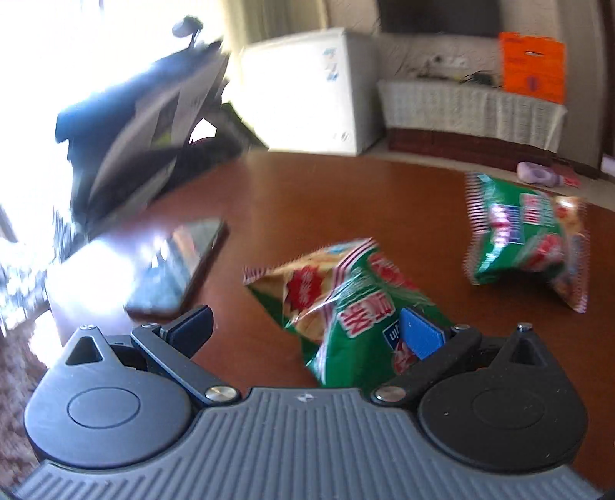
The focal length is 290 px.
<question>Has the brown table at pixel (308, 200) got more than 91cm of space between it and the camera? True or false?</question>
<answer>False</answer>
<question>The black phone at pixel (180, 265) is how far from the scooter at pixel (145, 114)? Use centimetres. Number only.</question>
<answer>69.7</answer>
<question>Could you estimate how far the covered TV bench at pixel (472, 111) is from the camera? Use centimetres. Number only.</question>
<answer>137.3</answer>
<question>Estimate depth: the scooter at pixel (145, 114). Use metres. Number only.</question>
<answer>0.724</answer>
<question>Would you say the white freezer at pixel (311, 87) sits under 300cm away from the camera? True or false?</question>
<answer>True</answer>
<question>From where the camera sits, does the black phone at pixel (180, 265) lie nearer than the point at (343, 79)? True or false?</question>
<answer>True</answer>
